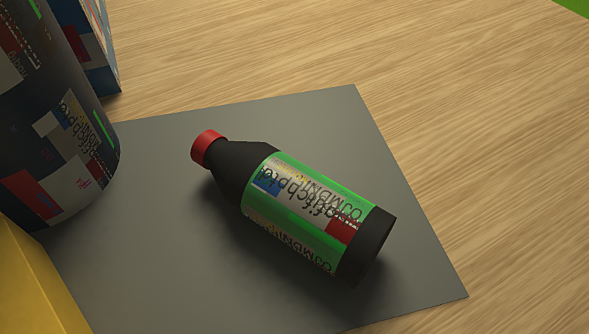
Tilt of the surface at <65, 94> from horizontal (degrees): 89
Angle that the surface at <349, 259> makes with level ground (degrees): 52
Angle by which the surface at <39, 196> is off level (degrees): 89
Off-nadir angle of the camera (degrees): 38
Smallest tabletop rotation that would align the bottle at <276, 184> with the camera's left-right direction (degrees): 36
